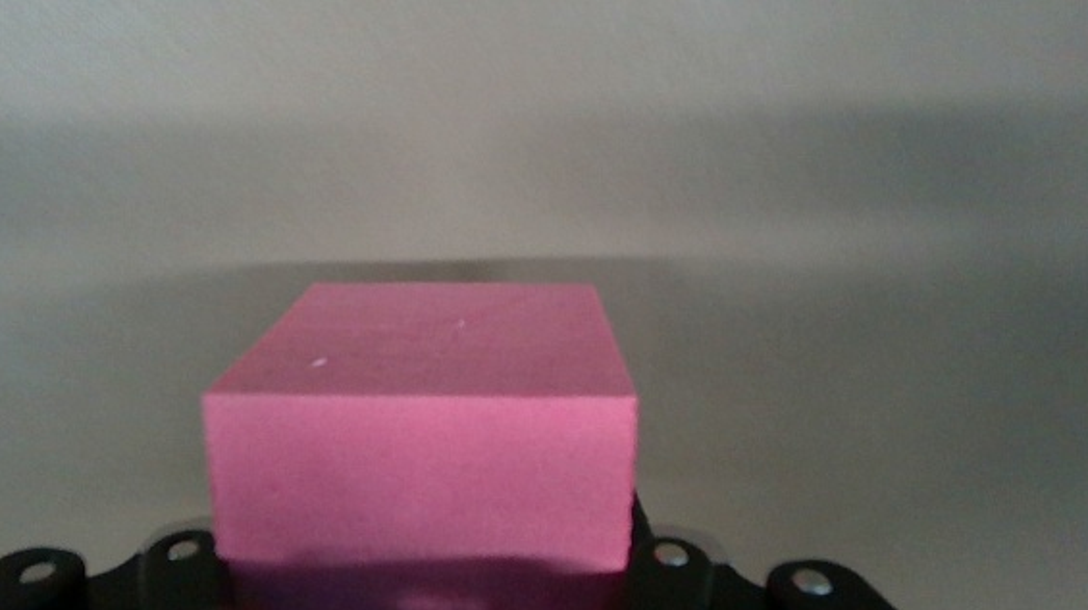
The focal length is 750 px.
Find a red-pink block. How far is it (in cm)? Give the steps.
Position in the image: (405, 424)
Opposite edges: (206, 424), (636, 429)
Size in pixels = √((636 − 206)² + (429 − 424)²) = 430 px
True size ≈ 5.9 cm
Distance = focal length × true size / size in pixels = 750 × 5.9 / 430 = 10.3 cm
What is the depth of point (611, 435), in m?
0.101
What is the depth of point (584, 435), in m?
0.101
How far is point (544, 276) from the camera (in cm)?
20.9
